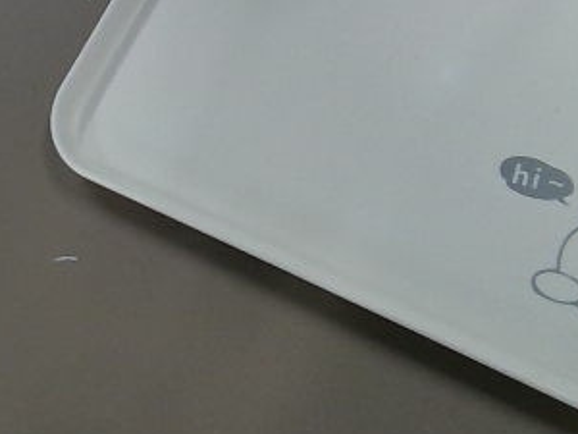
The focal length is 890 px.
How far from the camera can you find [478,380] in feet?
1.153

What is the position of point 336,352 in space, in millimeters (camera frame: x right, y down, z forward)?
(18, 54, 361)

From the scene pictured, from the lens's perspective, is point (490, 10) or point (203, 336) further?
point (490, 10)

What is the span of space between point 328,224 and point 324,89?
2.46 inches

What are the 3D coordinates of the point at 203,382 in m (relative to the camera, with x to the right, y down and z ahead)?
(-0.035, 0.068, 0.363)

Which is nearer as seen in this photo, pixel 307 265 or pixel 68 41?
pixel 307 265

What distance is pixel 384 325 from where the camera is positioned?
0.362m

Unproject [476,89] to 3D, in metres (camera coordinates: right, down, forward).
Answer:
(0.078, -0.053, 0.388)

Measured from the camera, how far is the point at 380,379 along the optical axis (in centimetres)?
35.5

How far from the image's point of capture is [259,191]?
1.261ft

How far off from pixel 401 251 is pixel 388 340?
1.43 inches

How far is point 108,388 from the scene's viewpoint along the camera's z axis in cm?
36.6

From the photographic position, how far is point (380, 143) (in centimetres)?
38.5

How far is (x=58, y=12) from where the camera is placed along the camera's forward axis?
1.406 feet

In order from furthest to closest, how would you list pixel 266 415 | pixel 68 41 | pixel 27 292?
pixel 68 41, pixel 27 292, pixel 266 415

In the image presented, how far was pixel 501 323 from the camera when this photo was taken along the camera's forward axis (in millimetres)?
355

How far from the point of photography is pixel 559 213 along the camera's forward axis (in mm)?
367

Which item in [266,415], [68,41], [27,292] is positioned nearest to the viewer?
[266,415]

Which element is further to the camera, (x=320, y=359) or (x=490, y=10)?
(x=490, y=10)

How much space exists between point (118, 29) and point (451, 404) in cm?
22.3

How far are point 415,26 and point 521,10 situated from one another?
4.4 cm

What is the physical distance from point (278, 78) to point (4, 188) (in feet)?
0.445

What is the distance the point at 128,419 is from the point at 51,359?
1.71 inches
